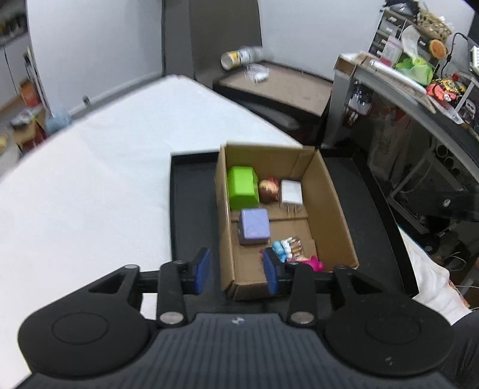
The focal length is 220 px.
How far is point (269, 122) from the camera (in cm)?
61.0
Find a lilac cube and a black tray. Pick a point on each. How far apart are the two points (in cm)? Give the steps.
Lilac cube: at (253, 224), depth ≈ 31.1 cm
Black tray: at (383, 257), depth ≈ 36.0 cm
Gap across the image ≈ 27.6 cm
Depth gap = 36.0 − 31.1 = 4.9 cm
Total distance = √(gap across the image² + depth gap²) = √(27.6² + 4.9²) = 28.0 cm
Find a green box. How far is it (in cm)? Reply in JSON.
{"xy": [243, 195], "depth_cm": 33.2}
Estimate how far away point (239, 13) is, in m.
0.700
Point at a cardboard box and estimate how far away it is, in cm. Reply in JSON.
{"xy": [320, 224], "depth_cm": 33.2}
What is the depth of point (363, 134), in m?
0.806
